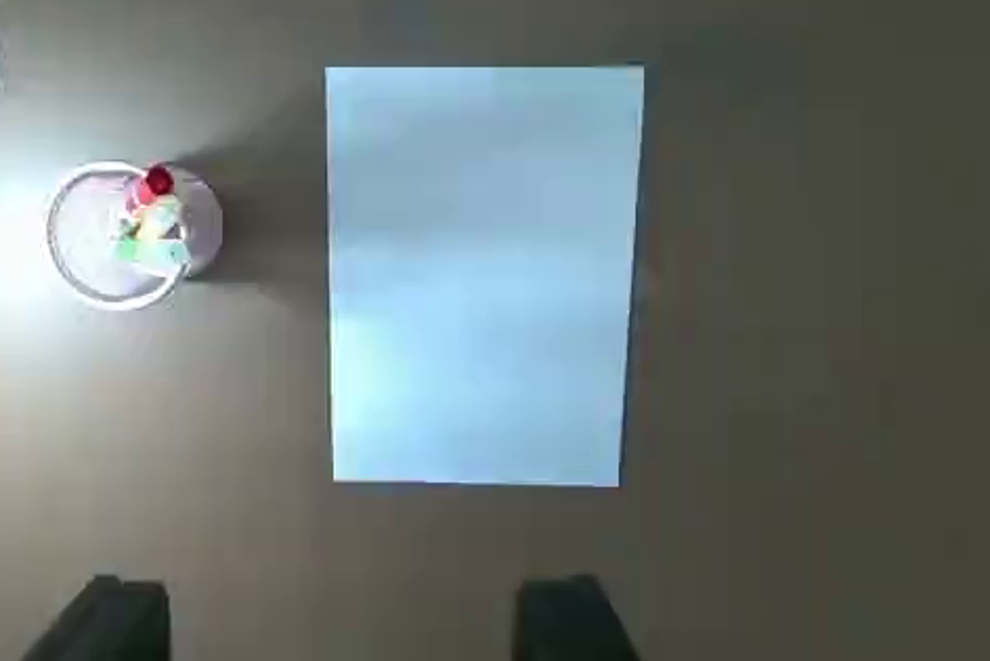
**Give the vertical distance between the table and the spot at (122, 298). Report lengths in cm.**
It's 8.0 centimeters up.

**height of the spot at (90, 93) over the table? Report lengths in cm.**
It's 0.0 centimeters up.

